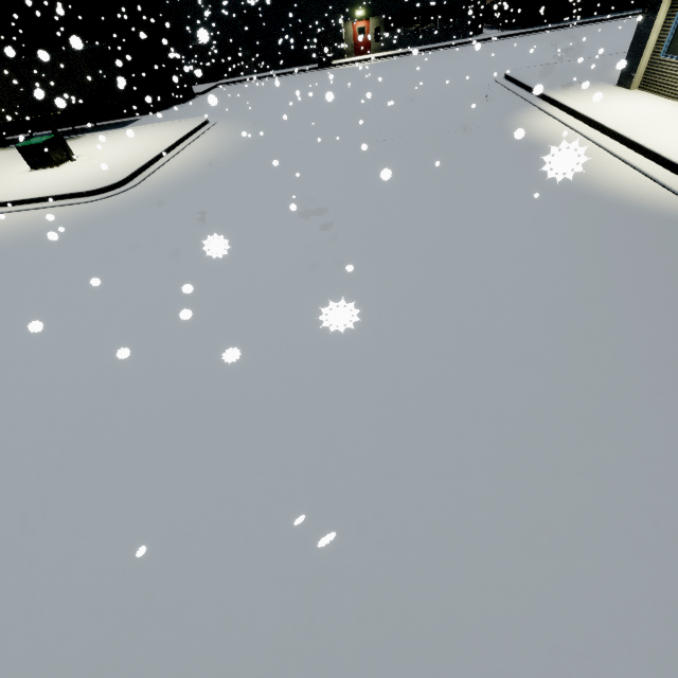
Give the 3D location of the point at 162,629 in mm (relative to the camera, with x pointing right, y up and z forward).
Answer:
(-1495, -2465, 2873)

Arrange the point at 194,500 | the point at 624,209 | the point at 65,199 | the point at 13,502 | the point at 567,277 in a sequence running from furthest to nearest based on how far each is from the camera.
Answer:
the point at 65,199
the point at 624,209
the point at 567,277
the point at 13,502
the point at 194,500

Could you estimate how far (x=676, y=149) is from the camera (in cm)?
762

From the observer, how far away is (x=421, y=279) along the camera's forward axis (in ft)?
19.4

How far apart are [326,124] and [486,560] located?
1672 cm

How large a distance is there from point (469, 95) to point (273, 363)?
16.6m

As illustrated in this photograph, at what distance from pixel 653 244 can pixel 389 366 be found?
16.8 ft

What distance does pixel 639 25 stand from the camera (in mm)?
10922

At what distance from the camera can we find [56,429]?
4.62 m

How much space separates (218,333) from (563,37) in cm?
3287

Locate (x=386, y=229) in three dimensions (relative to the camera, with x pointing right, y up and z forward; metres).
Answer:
(1.03, 2.39, 7.38)

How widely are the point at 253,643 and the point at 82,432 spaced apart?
137 inches

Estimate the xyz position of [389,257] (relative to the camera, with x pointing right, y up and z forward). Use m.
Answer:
(0.97, 1.56, 6.53)

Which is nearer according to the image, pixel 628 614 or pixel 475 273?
pixel 628 614

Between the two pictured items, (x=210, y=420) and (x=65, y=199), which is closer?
(x=210, y=420)

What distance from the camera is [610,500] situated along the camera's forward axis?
10.2 feet

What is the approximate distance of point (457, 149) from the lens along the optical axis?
10.4 meters

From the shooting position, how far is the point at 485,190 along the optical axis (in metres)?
8.09

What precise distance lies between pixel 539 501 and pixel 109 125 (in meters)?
31.6

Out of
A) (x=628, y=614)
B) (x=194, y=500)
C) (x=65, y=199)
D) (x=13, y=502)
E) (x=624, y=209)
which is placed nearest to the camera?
(x=628, y=614)

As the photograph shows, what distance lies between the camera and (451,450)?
363 centimetres

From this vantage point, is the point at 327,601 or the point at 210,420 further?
the point at 210,420

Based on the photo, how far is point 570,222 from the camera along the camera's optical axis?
6.55 meters
